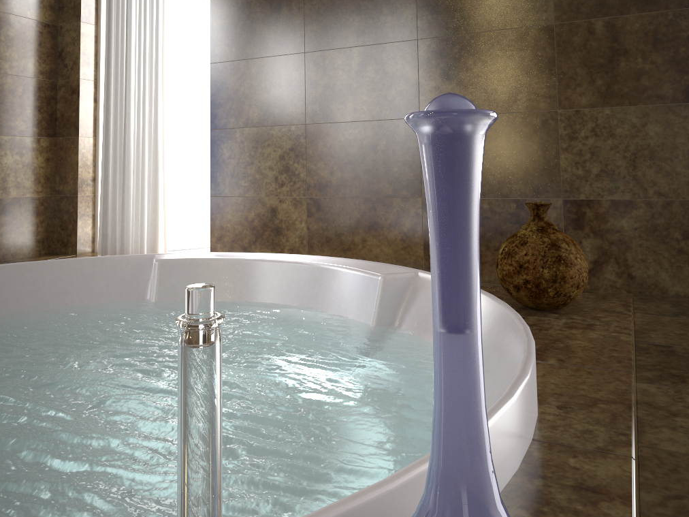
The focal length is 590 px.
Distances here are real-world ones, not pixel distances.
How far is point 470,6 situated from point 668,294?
137cm

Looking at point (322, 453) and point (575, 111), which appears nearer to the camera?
point (322, 453)

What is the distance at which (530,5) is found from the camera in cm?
229

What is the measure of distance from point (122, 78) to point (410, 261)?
1.95 meters

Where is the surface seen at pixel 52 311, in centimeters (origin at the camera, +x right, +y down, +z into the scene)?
(-89, 15, 186)

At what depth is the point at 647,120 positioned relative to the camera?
2.19 meters

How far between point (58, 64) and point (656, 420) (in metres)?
3.65

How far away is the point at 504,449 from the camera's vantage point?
753 mm

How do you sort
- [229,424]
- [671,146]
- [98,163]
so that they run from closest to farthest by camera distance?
[229,424]
[671,146]
[98,163]

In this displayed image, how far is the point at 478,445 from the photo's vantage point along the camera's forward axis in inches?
13.7

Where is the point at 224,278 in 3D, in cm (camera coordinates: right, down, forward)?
(-39, 6, 198)

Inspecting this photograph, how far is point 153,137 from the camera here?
3.18 meters

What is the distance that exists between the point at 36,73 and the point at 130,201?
1.03 metres

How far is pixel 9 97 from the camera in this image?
3.29 meters

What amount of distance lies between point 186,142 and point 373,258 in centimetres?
183

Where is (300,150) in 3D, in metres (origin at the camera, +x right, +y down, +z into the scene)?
(-0.22, -0.53, 2.86)

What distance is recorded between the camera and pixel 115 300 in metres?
1.99

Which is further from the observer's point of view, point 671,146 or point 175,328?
point 671,146

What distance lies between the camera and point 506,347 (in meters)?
1.10

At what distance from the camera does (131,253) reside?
11.0 ft

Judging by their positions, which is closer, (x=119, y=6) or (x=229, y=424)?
(x=229, y=424)

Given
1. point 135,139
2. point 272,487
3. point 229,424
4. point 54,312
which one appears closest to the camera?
point 272,487

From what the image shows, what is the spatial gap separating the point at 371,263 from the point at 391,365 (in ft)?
1.74
